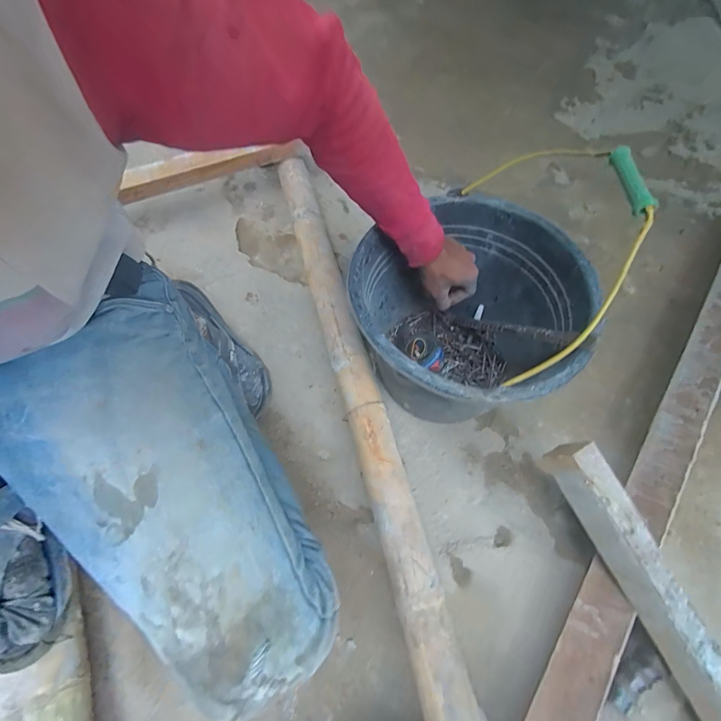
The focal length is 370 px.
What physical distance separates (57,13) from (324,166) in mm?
282

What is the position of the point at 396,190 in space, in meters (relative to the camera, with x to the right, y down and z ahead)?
(0.040, -0.189, 0.413)

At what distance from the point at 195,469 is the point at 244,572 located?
0.300ft

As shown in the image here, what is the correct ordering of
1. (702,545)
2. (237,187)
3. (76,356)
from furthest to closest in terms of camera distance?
(237,187)
(702,545)
(76,356)

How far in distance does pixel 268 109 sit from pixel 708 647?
2.126ft

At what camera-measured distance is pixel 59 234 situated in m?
0.223

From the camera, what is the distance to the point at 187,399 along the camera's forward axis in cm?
35.0

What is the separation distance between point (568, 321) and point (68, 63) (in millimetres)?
519

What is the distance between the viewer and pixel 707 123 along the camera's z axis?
2.827 ft

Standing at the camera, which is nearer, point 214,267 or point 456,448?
point 456,448

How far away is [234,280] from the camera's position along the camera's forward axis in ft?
2.476

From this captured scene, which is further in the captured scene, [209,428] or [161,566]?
[209,428]

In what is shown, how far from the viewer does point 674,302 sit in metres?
0.676

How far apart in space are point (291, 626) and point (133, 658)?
343mm

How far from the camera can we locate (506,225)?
521mm

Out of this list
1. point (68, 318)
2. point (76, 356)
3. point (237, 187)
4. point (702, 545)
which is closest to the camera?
point (68, 318)

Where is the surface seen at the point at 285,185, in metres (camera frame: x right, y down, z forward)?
(-0.163, -0.380, 0.802)

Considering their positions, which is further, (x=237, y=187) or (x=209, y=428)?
(x=237, y=187)

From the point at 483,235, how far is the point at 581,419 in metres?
0.337

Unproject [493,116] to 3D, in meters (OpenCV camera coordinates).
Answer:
(0.372, -0.682, 1.032)

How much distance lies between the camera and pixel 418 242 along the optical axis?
463mm

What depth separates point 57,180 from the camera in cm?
19.2

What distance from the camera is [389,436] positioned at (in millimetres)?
552
